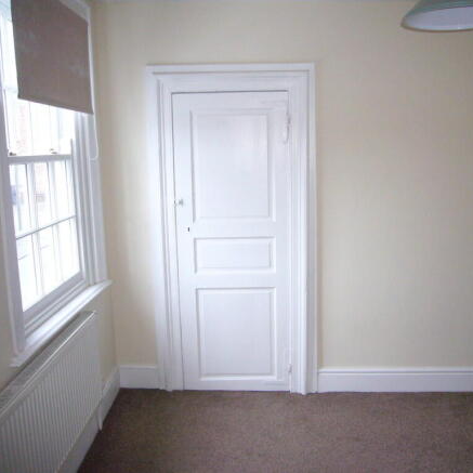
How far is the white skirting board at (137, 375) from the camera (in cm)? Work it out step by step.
Edges: (119, 376), (160, 377)
Actual size ≈ 27.1 cm
Size in pixels = sqrt((160 - 119)^2 + (377 - 376)^2) = 41 px
Focal length ≈ 510 px
Depth = focal length * actual size / size in pixels = 510 * 27.1 / 41 = 337.1 cm
